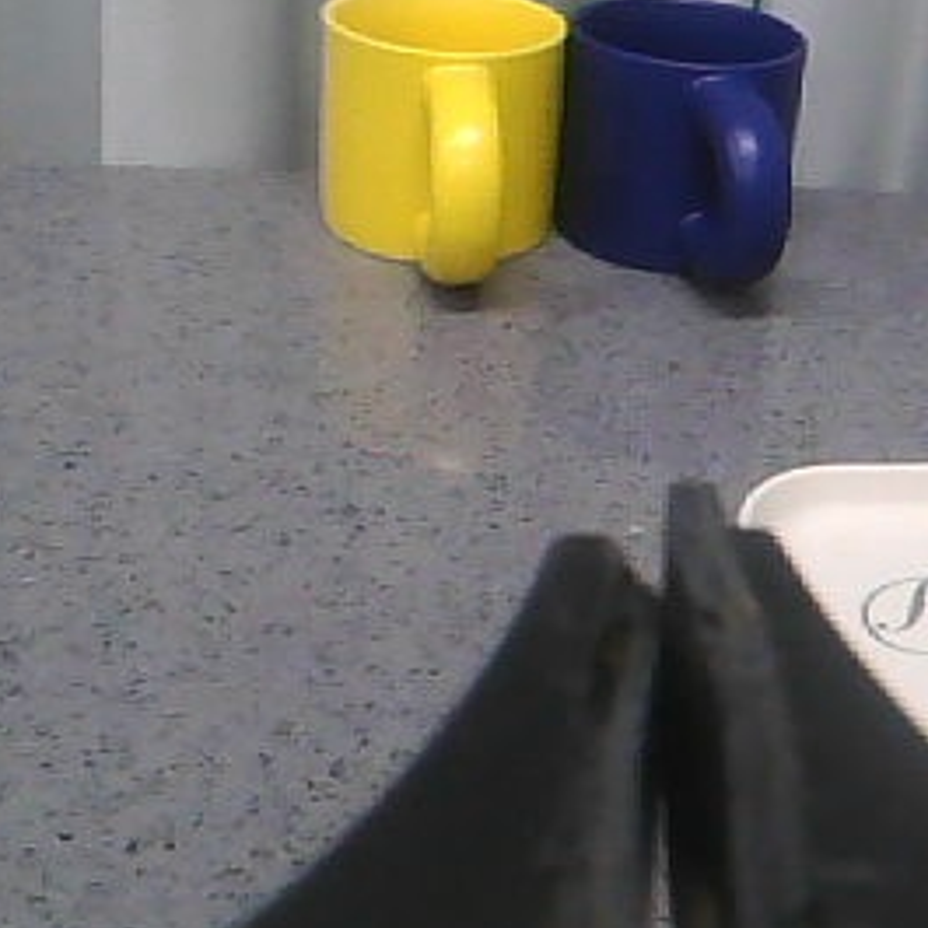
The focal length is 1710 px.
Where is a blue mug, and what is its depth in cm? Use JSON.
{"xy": [677, 124], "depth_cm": 59.5}
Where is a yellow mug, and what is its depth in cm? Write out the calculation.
Location: (435, 155)
Opposite edges: (324, 130), (555, 135)
Size in the image = sqrt((555 - 324)^2 + (135 - 130)^2) = 231 px
Real size: about 8.2 cm
Depth = focal length * real size / size in the image = 1710 * 8.2 / 231 = 60.7 cm
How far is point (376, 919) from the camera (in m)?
0.069
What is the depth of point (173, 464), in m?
0.476
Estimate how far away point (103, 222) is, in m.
0.622
